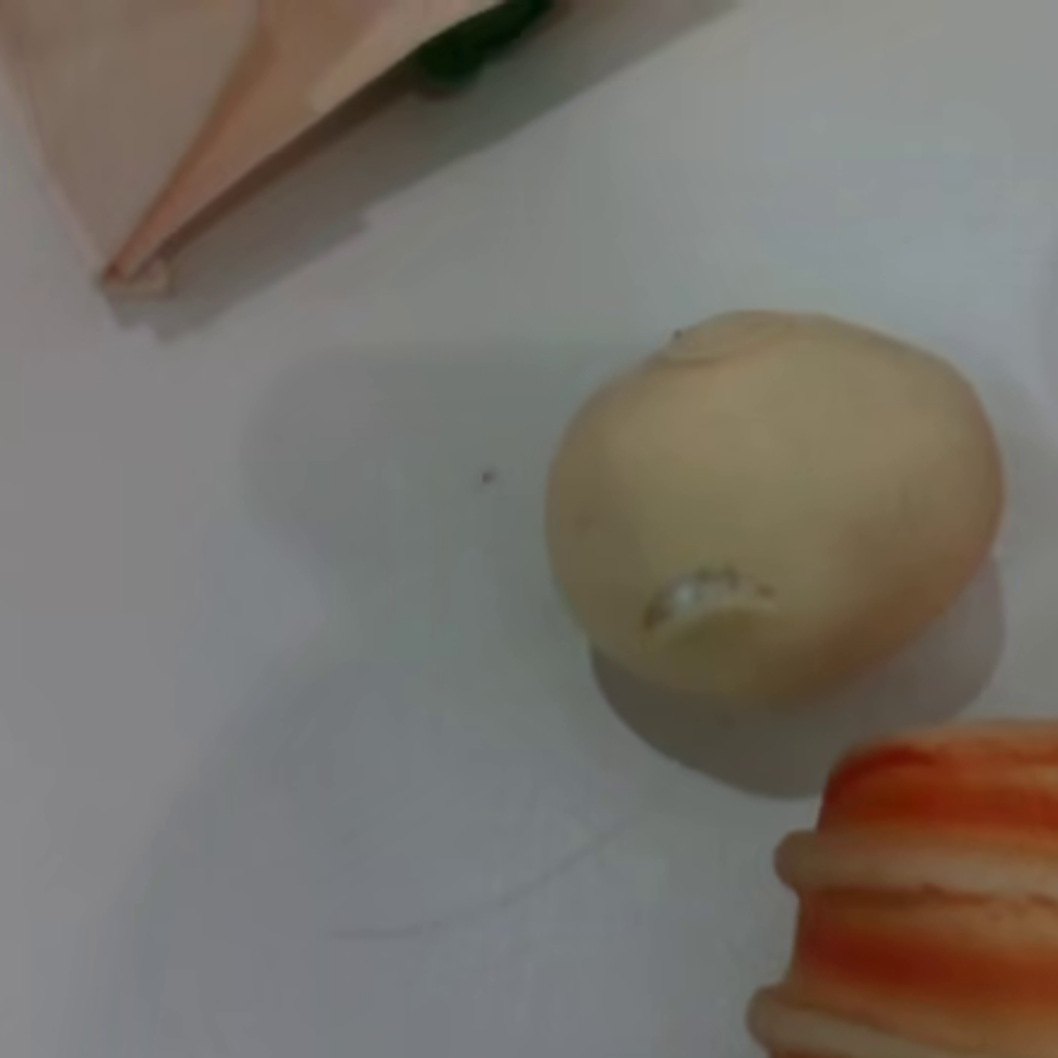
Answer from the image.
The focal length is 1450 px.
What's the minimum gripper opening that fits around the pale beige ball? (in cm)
6 cm
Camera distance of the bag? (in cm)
25 cm
